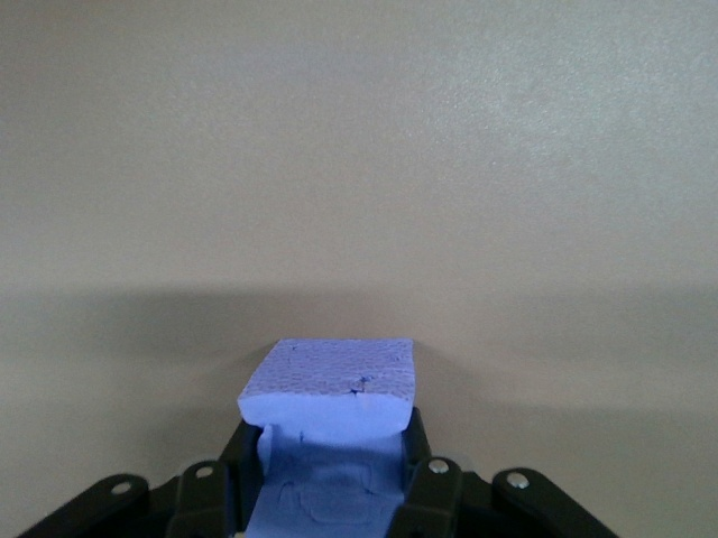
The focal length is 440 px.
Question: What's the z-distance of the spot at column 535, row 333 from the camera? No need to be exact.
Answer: about 19 centimetres

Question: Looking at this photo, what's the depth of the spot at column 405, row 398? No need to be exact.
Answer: about 13 centimetres

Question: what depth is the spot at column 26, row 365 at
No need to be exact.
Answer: about 20 centimetres

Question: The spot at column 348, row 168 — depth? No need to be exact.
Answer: about 18 centimetres

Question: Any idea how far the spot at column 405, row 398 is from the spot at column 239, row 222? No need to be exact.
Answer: about 11 centimetres

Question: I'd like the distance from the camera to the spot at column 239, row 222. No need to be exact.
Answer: about 19 centimetres

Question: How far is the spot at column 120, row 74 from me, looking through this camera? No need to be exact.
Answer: about 18 centimetres

